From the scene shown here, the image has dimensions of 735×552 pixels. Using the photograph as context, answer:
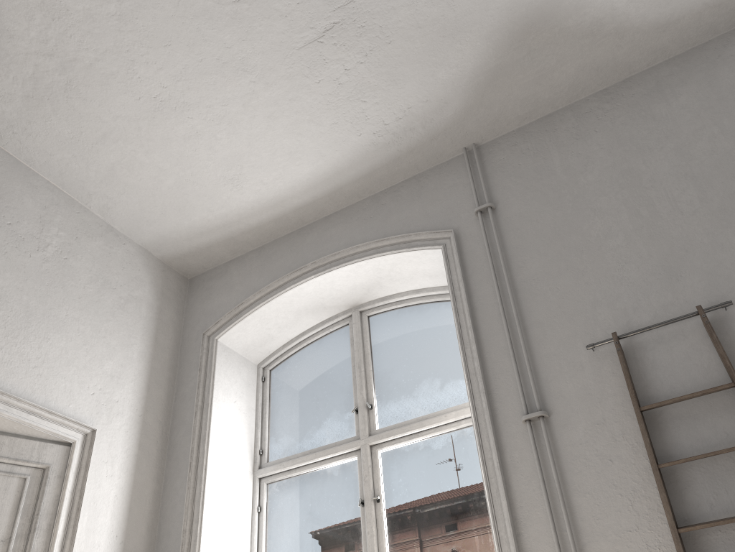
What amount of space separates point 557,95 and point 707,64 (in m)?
0.82

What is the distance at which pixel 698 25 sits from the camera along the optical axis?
142 inches

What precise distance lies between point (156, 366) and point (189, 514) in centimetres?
109

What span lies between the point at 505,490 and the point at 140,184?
3.01 m

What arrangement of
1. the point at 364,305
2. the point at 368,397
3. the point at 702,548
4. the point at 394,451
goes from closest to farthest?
the point at 702,548 → the point at 394,451 → the point at 368,397 → the point at 364,305

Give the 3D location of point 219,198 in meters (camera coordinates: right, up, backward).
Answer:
(-1.03, 0.58, -4.43)

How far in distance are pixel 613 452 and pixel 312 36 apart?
2.61 meters

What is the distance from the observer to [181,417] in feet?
14.3

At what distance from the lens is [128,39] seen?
3429 millimetres

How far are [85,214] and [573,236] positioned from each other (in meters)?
3.21

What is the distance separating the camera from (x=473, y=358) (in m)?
3.41

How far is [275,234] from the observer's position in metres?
4.78

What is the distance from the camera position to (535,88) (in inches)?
152

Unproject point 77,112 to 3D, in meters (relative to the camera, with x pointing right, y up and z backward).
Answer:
(-1.72, 1.00, -3.78)

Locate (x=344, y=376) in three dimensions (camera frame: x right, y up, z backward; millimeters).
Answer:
(-159, -667, -4483)

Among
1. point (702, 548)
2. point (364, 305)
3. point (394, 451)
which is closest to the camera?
point (702, 548)

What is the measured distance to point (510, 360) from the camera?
3311mm

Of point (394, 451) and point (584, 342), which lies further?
point (394, 451)

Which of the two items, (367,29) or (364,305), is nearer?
(367,29)

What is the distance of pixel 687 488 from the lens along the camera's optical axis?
8.57ft

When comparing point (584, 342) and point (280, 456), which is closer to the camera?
point (584, 342)

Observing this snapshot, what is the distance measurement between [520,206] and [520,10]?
1.08 meters

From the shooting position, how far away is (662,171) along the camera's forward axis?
3408 millimetres
